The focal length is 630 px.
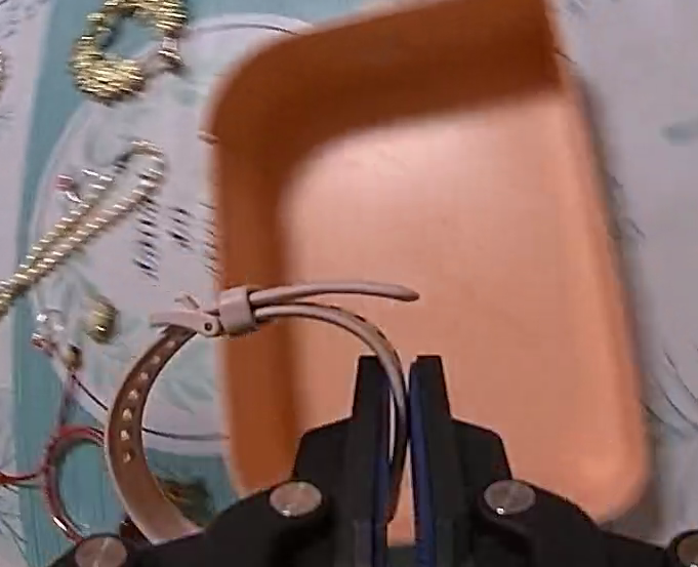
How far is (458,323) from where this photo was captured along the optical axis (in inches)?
8.96

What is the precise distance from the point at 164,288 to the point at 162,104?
0.306 ft

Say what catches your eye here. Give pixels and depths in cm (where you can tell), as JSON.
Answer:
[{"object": "pale pink watch band", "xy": [149, 407]}, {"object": "gold bracelet", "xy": [128, 43]}, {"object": "red cord bracelet", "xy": [45, 473]}, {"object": "orange tray", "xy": [446, 223], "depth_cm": 23.5}, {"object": "pearl necklace", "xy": [67, 233]}]

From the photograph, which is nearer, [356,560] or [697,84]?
[356,560]

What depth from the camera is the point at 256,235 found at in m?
0.24

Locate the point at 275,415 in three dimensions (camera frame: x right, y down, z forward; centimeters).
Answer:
(-2.7, 4.9, 22.7)

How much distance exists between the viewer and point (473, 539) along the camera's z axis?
0.08m

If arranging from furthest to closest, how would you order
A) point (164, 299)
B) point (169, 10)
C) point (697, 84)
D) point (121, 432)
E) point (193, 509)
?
point (169, 10) → point (164, 299) → point (193, 509) → point (697, 84) → point (121, 432)

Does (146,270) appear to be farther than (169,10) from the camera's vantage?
No

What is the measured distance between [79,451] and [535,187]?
9.32 inches

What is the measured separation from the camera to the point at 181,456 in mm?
257

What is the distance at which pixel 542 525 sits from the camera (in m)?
0.07

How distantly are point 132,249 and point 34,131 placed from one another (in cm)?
11.4

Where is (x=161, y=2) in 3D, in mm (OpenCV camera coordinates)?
(-104, -149, 305)

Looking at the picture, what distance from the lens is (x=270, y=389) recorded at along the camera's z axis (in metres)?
0.23

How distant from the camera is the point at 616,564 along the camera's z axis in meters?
0.07

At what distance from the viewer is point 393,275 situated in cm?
23.8

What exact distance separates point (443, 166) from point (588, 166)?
0.07 metres
